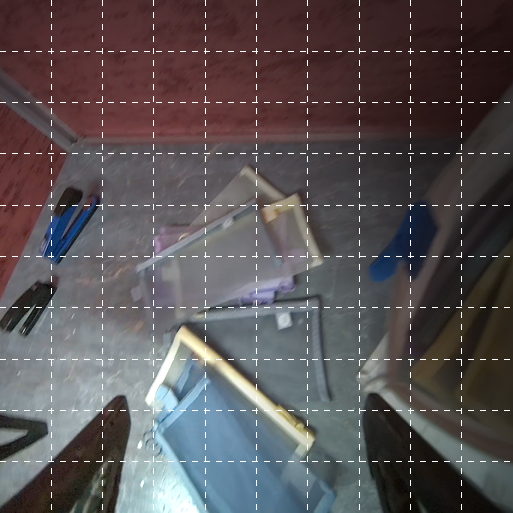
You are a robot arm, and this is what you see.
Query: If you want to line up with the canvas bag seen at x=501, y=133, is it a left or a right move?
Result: Right
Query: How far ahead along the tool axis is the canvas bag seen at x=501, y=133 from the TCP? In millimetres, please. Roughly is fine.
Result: Roughly 137 millimetres
